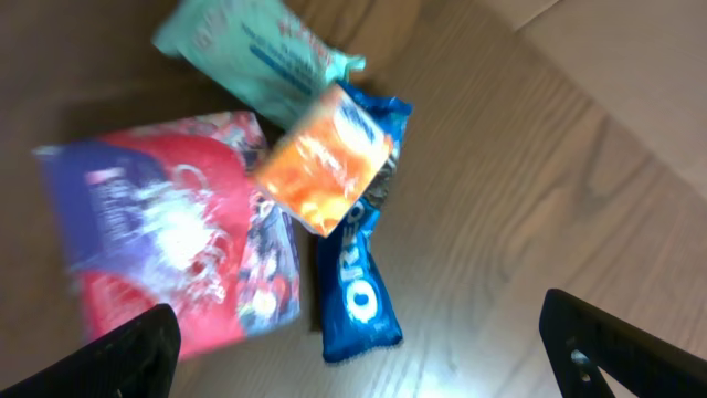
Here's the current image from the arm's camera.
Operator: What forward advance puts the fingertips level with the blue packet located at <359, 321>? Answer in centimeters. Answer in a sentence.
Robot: Measured along the approach axis, the fingertips are short of the blue packet located at <359, 321> by 11.9 cm.
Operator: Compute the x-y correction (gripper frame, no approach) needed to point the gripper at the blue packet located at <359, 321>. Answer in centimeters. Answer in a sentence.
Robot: Aligning the claw with the blue packet located at <359, 321> in gripper coordinates takes 0.6 cm right and 11.1 cm down.
